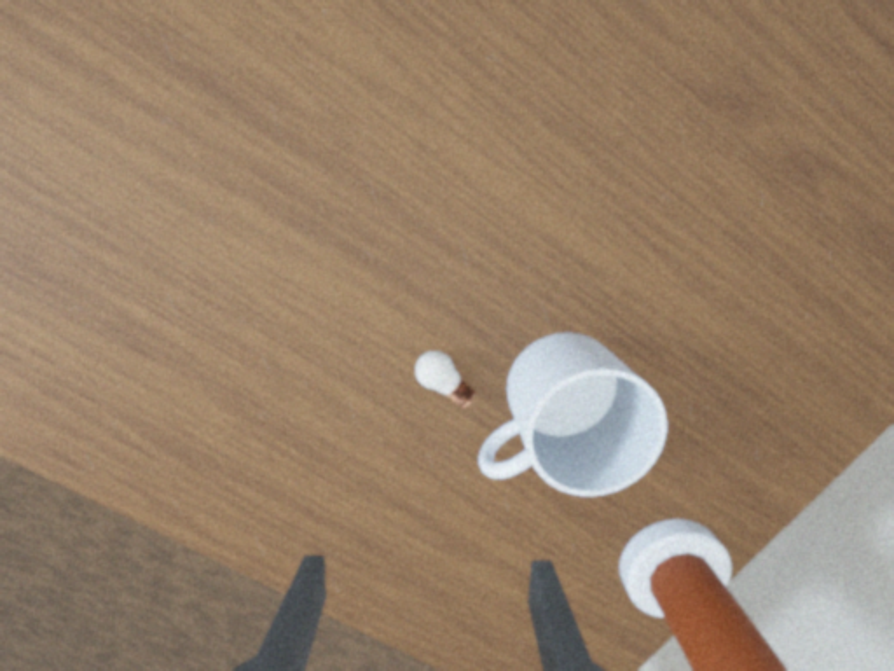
Q1. Where is the bulb @ [444, 378] left-right relative to the gripper fingers, and how far in cm?
A1. 0.7 cm right

Q2. tool tip to the mug @ [580, 418], distance please
(a) 25.7 cm (b) 51.2 cm
A2. a

Q3. How much do the fingers need to go left or right to get in line with the point at [199, 532]?
(a) 20.0 cm right (b) 20.0 cm left
A3. b

Q4. how far is the point at [454, 649] off the gripper centerline, left or right in cm?
A4. 1.6 cm right

